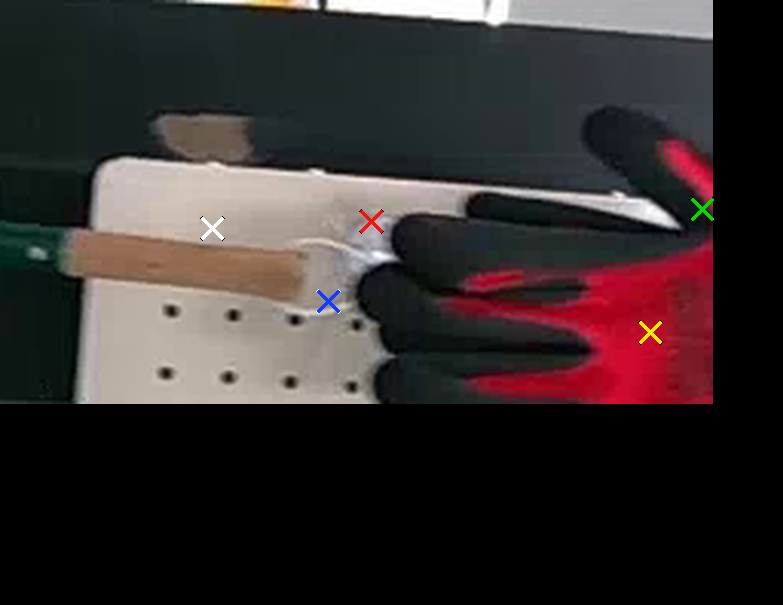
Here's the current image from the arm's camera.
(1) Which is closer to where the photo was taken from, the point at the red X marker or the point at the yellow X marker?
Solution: point at the yellow X marker
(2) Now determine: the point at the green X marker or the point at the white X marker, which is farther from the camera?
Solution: point at the white X marker
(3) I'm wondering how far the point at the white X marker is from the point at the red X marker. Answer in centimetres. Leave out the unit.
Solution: 7
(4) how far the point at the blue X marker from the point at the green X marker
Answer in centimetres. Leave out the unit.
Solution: 17
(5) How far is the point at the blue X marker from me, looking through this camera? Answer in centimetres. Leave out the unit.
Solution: 31
